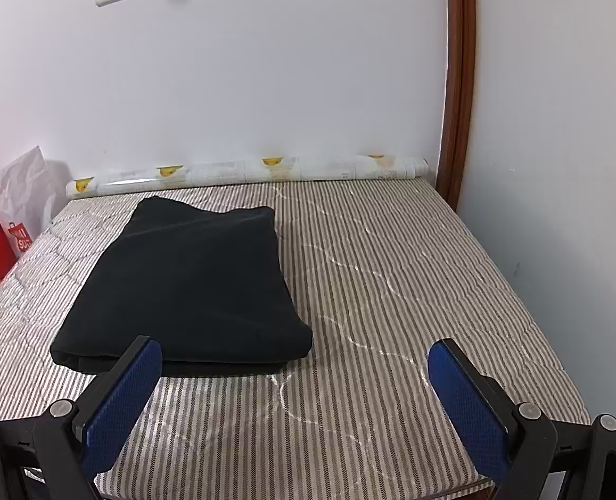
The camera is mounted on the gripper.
1. How far back from the lens is the point at column 42, row 359?
Around 0.308m.
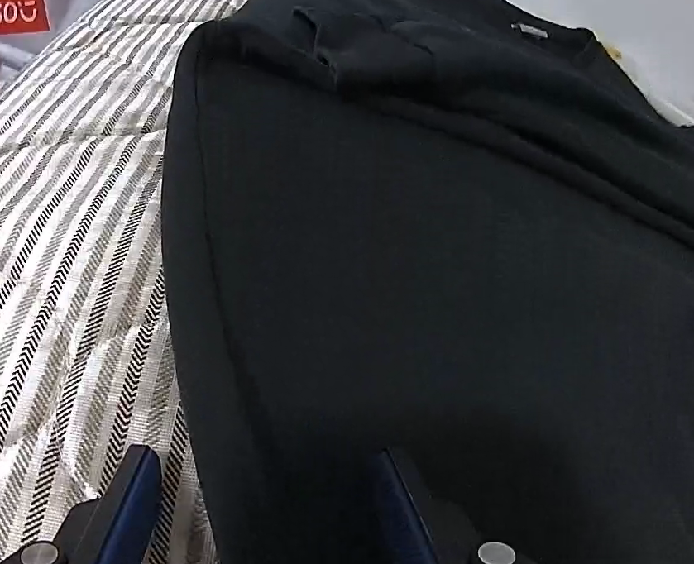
2. How far back from the lens is the point at column 329, row 561?
Around 0.104m.
